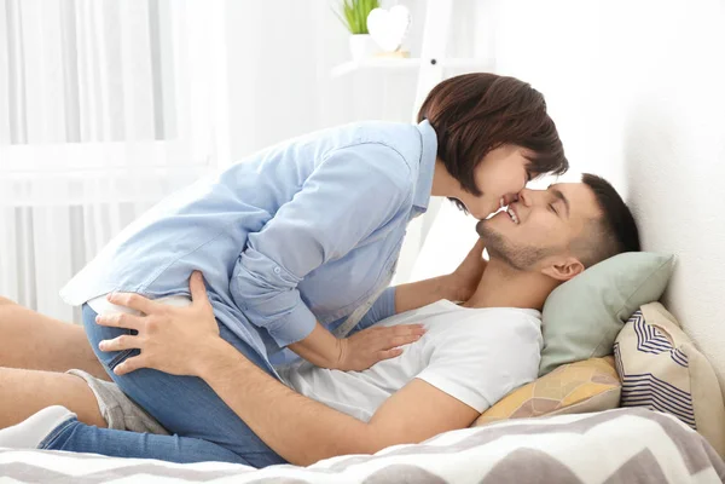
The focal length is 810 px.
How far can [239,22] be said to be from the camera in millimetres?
2979

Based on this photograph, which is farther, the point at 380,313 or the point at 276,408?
the point at 380,313

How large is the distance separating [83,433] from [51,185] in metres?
1.98

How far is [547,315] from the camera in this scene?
142 cm

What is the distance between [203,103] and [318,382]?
1.82 meters

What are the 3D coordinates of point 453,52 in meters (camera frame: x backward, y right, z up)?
(-3.08, 0.35, 0.72)

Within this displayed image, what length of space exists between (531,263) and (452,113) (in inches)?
12.6

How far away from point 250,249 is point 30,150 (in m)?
1.96

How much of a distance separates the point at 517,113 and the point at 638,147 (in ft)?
0.71

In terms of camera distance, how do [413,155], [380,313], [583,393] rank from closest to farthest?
1. [583,393]
2. [413,155]
3. [380,313]

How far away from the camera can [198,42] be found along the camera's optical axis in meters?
3.02

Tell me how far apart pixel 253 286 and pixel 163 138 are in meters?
1.89

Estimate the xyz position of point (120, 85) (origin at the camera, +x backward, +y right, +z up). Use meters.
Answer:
(-2.94, -0.88, 0.57)

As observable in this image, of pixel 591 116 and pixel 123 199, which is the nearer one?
pixel 591 116

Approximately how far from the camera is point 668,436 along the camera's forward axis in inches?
37.9

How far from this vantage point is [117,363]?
4.23 feet

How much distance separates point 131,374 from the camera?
50.3 inches

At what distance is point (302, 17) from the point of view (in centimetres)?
302

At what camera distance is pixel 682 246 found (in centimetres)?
123

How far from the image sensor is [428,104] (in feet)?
5.01

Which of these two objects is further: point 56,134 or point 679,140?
point 56,134

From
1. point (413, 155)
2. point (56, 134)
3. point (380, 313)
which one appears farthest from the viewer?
point (56, 134)

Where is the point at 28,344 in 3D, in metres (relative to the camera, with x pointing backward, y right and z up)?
(-1.53, -0.63, -0.19)
